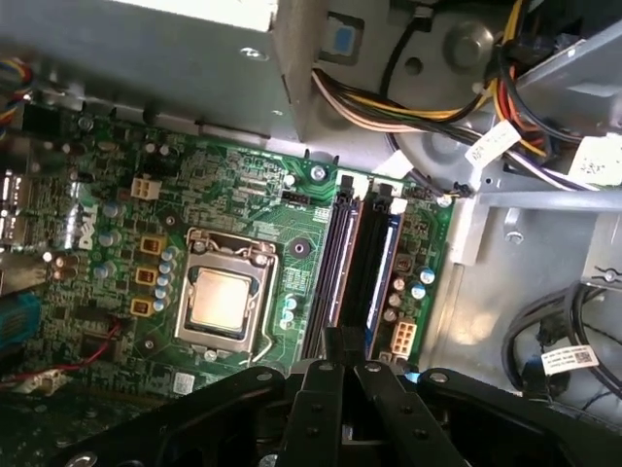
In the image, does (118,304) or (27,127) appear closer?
(27,127)

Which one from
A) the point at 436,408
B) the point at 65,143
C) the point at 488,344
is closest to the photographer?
the point at 436,408

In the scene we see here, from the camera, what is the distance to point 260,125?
0.610ft

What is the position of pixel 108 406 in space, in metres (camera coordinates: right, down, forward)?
(-0.114, 0.094, 0.213)

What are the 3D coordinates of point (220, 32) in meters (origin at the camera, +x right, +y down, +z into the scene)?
(-0.018, -0.041, 0.076)

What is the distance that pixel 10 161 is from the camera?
7.20 inches

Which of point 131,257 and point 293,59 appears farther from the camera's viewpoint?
point 131,257

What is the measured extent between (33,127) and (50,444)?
0.509 ft

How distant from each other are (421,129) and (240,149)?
10.1 centimetres

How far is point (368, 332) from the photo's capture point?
0.20 m

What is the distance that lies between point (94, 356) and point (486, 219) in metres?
0.24

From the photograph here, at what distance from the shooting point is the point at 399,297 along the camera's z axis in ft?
0.71

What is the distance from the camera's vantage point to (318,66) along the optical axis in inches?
8.33

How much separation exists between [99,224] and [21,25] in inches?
5.35

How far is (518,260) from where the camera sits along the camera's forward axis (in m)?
0.24

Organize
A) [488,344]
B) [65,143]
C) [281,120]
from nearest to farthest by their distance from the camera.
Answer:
[281,120] < [65,143] < [488,344]

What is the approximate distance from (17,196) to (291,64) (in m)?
0.19

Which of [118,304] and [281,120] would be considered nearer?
[281,120]

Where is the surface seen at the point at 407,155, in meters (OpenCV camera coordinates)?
(0.056, -0.048, 0.222)

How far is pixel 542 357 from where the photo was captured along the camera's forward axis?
209 mm

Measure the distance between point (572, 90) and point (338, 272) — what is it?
0.13 meters

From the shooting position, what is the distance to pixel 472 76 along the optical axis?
0.22 m

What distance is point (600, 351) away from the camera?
23.5cm
